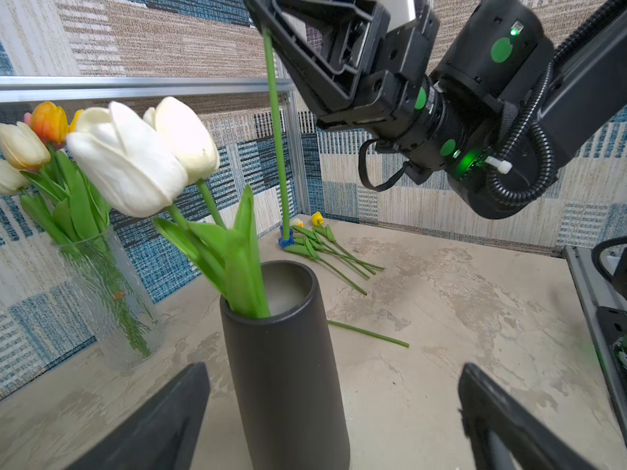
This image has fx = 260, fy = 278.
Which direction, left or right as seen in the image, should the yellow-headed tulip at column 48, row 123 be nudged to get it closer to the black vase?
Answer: right
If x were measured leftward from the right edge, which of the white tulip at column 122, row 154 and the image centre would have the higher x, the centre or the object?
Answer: the object
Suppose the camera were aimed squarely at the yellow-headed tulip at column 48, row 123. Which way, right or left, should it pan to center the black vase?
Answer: right
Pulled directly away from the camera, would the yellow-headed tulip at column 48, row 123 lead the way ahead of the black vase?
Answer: yes
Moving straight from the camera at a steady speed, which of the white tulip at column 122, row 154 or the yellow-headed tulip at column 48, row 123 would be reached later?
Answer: the yellow-headed tulip
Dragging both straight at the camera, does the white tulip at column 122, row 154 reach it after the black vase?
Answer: no
